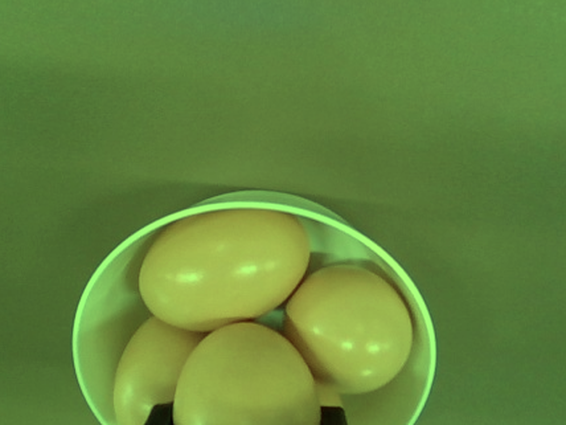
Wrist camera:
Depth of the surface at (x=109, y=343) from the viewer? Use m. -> 0.180 m
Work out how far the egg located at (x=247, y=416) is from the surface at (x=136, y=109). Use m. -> 0.112 m
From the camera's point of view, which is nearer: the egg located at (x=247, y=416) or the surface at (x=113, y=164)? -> the egg located at (x=247, y=416)
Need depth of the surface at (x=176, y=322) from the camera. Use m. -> 0.167 m
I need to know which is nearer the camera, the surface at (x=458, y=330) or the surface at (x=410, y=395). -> the surface at (x=410, y=395)
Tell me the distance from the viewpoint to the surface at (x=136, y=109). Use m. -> 0.183 m
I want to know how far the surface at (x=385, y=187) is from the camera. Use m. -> 0.190 m
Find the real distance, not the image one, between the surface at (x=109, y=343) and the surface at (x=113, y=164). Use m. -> 0.065 m
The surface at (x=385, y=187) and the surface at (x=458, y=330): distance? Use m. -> 0.071 m
